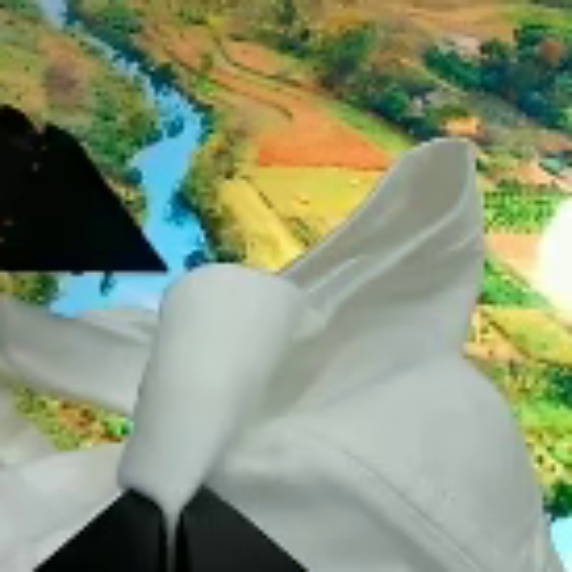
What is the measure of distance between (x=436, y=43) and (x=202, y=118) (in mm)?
128

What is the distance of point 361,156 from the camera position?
522 mm

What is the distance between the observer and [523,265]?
490mm

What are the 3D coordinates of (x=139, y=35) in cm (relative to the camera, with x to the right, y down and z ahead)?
(-8.5, -14.5, 57.1)

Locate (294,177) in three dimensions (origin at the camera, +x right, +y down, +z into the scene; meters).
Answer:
(0.004, -0.057, 0.524)

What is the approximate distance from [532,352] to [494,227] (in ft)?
0.22

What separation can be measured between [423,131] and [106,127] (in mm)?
177

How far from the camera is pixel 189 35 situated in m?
0.56

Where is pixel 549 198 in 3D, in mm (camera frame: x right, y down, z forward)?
(127, -41, 499)

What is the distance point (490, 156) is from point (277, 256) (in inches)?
4.59

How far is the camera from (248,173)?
53.0 cm

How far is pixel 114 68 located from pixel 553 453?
0.32m

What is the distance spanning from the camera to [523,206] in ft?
1.64

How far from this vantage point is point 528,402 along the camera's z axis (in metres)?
0.46

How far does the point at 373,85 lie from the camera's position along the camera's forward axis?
53.4cm

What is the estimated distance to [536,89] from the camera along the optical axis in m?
0.52

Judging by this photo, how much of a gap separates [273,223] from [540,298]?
0.455ft

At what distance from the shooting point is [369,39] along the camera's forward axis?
0.54 metres
